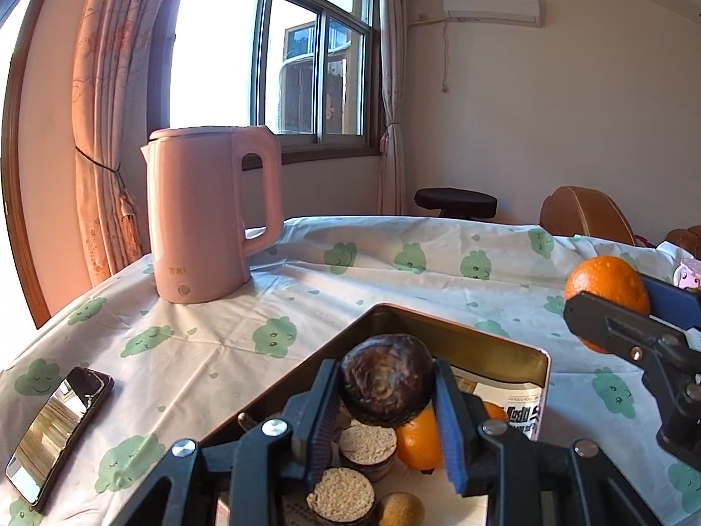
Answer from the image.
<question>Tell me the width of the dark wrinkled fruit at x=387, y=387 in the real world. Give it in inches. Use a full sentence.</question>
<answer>Width-wise, the dark wrinkled fruit at x=387, y=387 comes in at 1.4 inches.</answer>
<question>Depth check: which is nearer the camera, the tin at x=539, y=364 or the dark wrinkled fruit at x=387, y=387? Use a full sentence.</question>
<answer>Of the tin at x=539, y=364 and the dark wrinkled fruit at x=387, y=387, the lower depth value goes to the dark wrinkled fruit.</answer>
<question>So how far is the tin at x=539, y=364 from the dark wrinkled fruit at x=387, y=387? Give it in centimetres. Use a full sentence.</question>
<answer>The direct distance between the tin at x=539, y=364 and the dark wrinkled fruit at x=387, y=387 works out to 15.6 centimetres.</answer>
